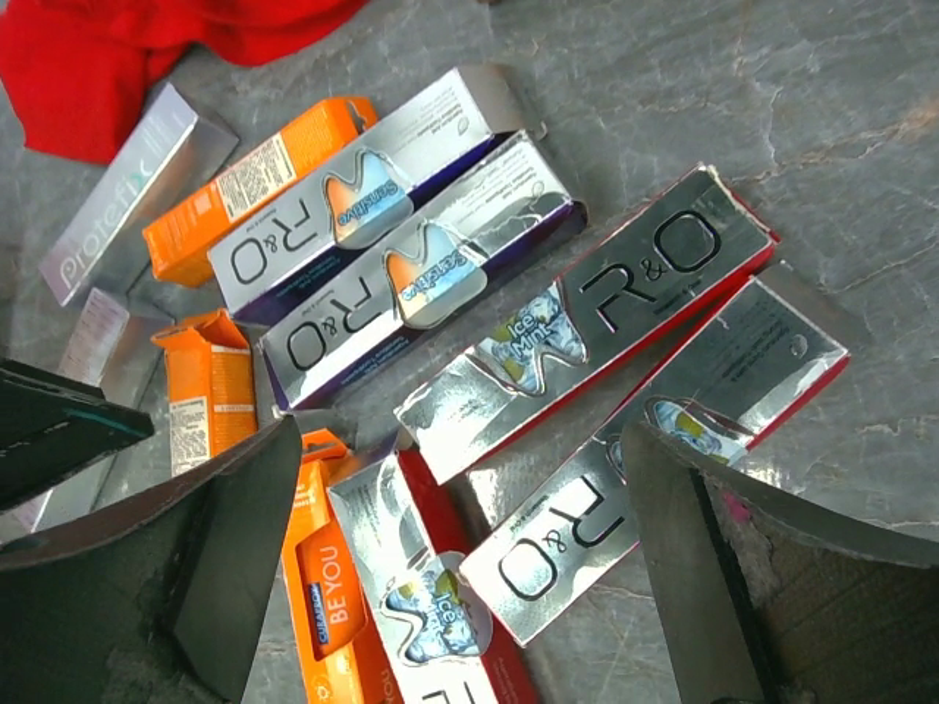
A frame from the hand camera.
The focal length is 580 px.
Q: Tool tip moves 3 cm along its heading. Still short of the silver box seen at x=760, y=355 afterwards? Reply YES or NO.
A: YES
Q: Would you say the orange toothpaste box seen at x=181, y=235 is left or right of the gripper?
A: I'd say left.
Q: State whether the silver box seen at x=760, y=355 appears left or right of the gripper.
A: My answer: right.
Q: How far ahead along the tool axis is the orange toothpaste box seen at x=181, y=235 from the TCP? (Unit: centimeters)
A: 21.8 cm ahead.
